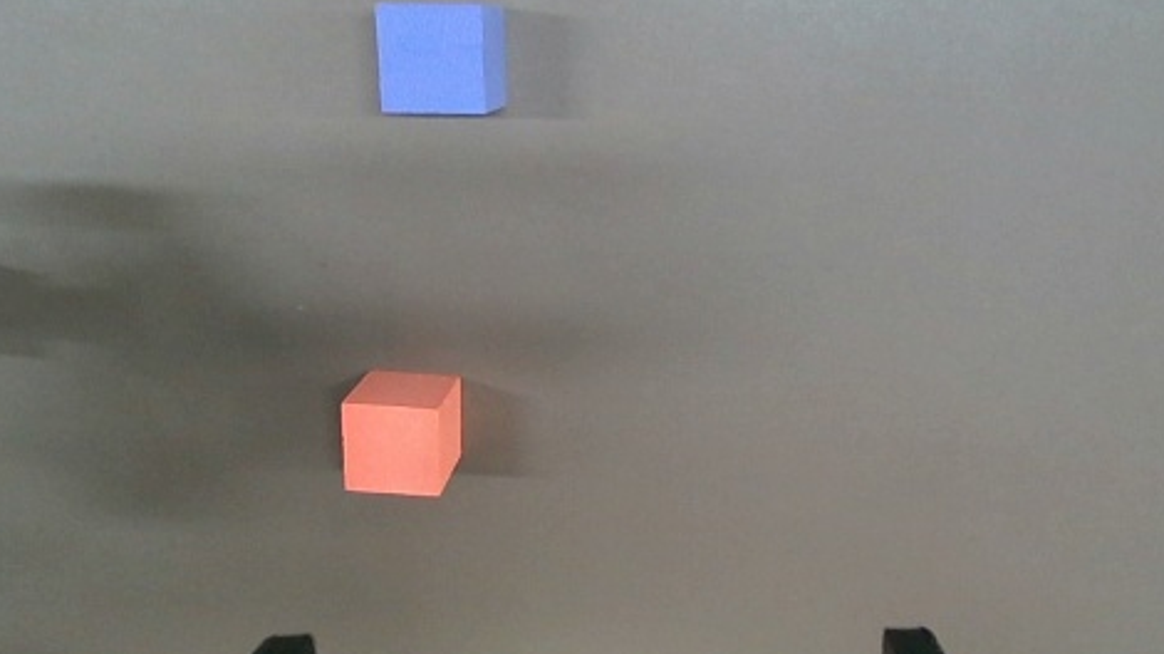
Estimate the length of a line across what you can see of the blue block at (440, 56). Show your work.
True size ~ 5.9 cm
Edges: (440, 6), (440, 115)
Apparent size = 115 - 6 = 109 px
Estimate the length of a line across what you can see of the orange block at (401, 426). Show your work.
True size ~ 7.9 cm
Edges: (401, 372), (401, 494)
Apparent size = 494 - 372 = 122 px
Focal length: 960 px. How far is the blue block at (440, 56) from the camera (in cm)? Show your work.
Distance = focal length * true size / apparent size = 960 * 5.9 / 109 = 52.0 cm
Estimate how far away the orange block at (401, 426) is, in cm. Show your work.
Distance = focal length * true size / apparent size = 960 * 7.9 / 122 = 62.2 cm
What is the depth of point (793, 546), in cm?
66.7
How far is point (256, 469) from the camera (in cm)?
67.1
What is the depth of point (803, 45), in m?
0.573
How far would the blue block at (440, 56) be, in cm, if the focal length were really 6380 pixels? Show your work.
Distance = focal length * true size / apparent size = 6380 * 5.9 / 109 = 345.3 cm
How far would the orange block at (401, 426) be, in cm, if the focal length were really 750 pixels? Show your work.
Distance = focal length * true size / apparent size = 750 * 7.9 / 122 = 48.6 cm
